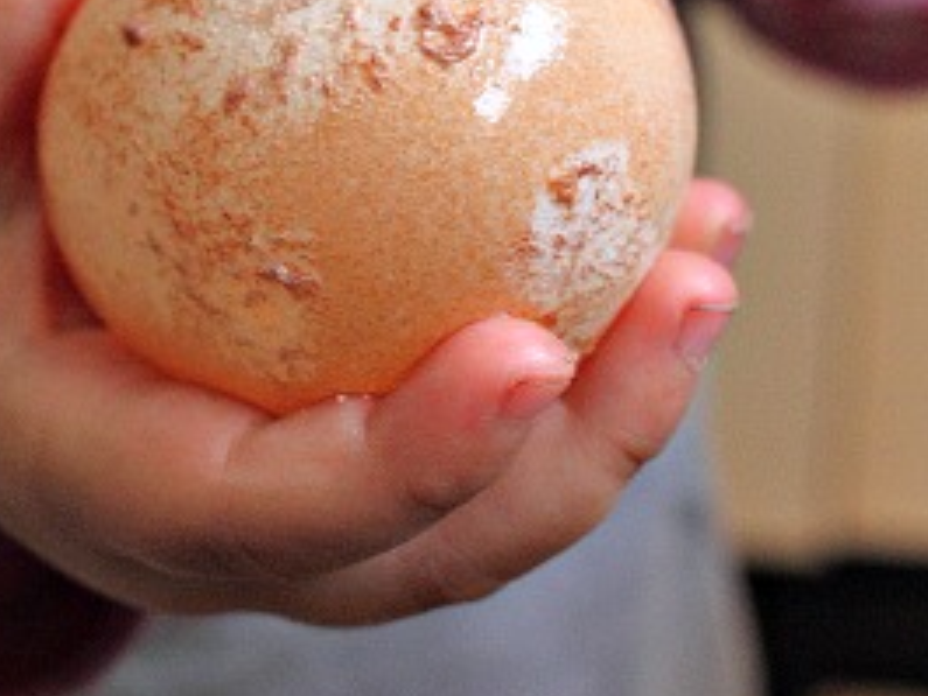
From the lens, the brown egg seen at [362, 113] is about 0.225 m away.
